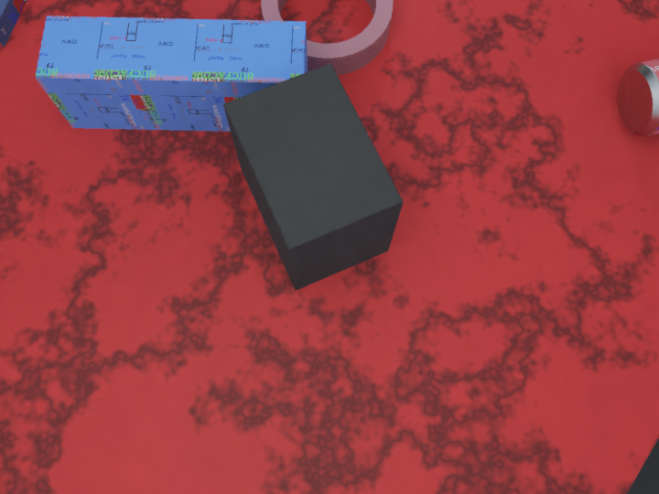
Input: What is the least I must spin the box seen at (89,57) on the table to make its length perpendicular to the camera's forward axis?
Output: Approx. 1°.
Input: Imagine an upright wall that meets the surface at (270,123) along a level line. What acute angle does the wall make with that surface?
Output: Approx. 90°.
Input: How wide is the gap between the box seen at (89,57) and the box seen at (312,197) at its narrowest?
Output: Approx. 0.008 m.
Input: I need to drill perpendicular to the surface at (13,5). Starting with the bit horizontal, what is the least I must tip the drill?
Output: Approx. 0°.
